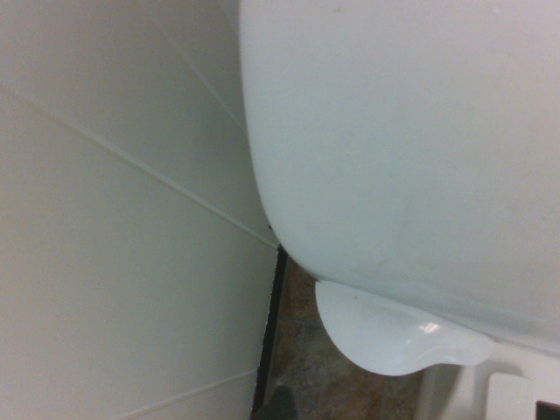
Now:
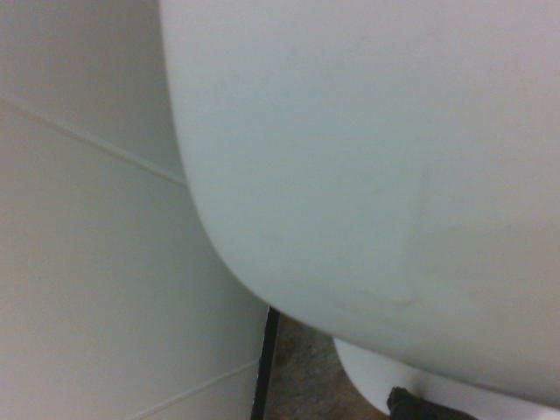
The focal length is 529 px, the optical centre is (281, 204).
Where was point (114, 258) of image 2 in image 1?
[148, 265]
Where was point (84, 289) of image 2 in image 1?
[126, 289]
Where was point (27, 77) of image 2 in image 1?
[97, 117]
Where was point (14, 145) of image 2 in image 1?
[85, 170]
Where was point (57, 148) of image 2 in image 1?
[113, 173]
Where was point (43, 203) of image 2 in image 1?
[102, 217]
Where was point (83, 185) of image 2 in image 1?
[129, 204]
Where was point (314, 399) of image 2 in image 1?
[306, 409]
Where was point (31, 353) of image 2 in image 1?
[87, 339]
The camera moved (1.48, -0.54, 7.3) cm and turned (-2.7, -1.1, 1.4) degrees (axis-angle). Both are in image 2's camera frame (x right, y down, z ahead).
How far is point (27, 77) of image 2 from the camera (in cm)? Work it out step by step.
Match in image 1: (97, 117)
Lens distortion: small
With the camera's turn undone = (97, 117) rotated by (2.7, 1.1, -1.4) degrees = (104, 96)
Parallax in x = 104 − 27 = 77 px
Pixels from centre = 104 − 281 = -177 px
Depth = (focal length × move right − pixels from centre × move ahead) / parallax = (529 × 1.48 − (-177) × 7.3) / 77 = (782.92 − (-1292.1)) / 77 = 2075.02 / 77 = 26.9 cm
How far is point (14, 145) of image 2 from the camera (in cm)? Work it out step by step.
Match in image 1: (85, 170)
Lens distortion: small
With the camera's turn undone = (85, 170) rotated by (2.7, 1.1, -1.4) degrees = (95, 150)
Parallax in x = 95 − 14 = 81 px
Pixels from centre = 95 − 281 = -186 px
Depth = (focal length × move right − pixels from centre × move ahead) / parallax = (529 × 1.48 − (-186) × 7.3) / 81 = (782.92 − (-1357.8)) / 81 = 2140.72 / 81 = 26.4 cm
